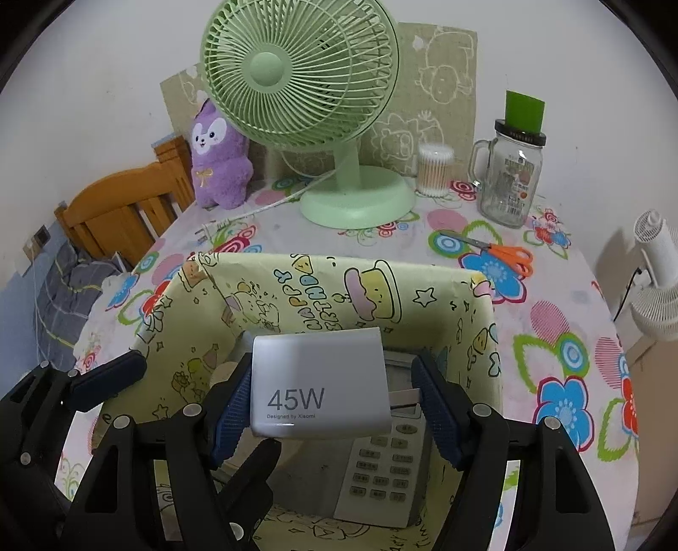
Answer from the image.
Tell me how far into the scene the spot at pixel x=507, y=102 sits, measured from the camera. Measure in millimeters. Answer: About 200 mm.
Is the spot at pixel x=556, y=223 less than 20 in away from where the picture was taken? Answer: Yep.
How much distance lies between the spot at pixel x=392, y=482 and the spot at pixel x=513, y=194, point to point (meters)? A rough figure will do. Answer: About 0.34 m.
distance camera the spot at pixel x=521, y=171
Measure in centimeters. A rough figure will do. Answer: About 24 cm.
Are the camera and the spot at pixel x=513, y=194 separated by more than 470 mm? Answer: Nope.
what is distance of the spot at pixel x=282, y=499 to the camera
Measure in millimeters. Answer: About 127 mm.
